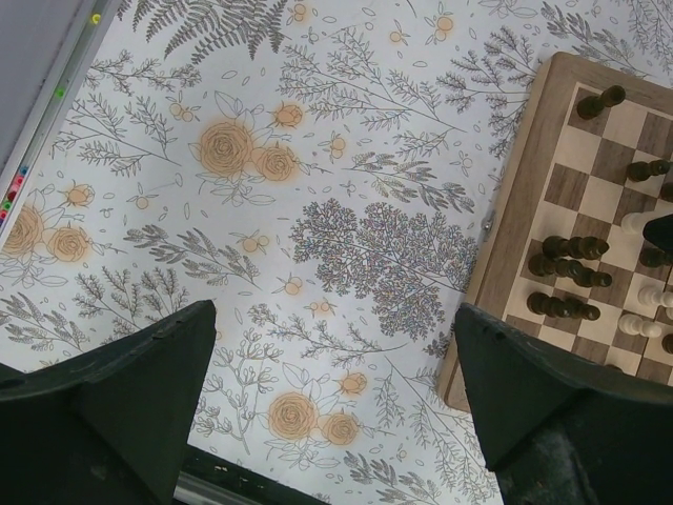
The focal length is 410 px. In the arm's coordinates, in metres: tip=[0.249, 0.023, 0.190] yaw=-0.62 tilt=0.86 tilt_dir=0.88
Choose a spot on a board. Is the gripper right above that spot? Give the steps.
Board: at (566, 188)
Spot straight below the gripper: (317, 277)
Error right in the picture: about 0.191 m
Error up in the picture: about 0.071 m
Picture right, in the arm's axes = (cos(yaw), sin(yaw)) = (cos(-0.62), sin(-0.62)) = (0.814, -0.581)
Picture up, in the arm's axes = (-sin(yaw), cos(yaw)) = (0.581, 0.814)
Move = error right * picture right + error up * picture up = 0.191 * (0.814, -0.581) + 0.071 * (0.581, 0.814) = (0.197, -0.053) m
New position = tip + move = (0.249, 0.023) + (0.197, -0.053) = (0.446, -0.030) m
Distance to move = sqrt(0.197^2 + (-0.053)^2) = 0.204 m
Lined up (within 0.02 m)? 0.204 >= 0.02, so no
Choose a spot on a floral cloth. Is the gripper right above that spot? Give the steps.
Floral cloth: at (288, 162)
Spot straight below the gripper: (317, 277)
Error right in the picture: about -0.024 m
Error up in the picture: about 0.091 m
Picture right, in the arm's axes = (cos(yaw), sin(yaw)) = (cos(-0.62), sin(-0.62)) = (0.814, -0.581)
Picture up, in the arm's axes = (-sin(yaw), cos(yaw)) = (0.581, 0.814)
Move = error right * picture right + error up * picture up = -0.024 * (0.814, -0.581) + 0.091 * (0.581, 0.814) = (0.033, 0.088) m
New position = tip + move = (0.249, 0.023) + (0.033, 0.088) = (0.282, 0.111) m
Distance to move = sqrt(0.033^2 + 0.088^2) = 0.094 m
Lined up (within 0.02 m)? 0.094 >= 0.02, so no
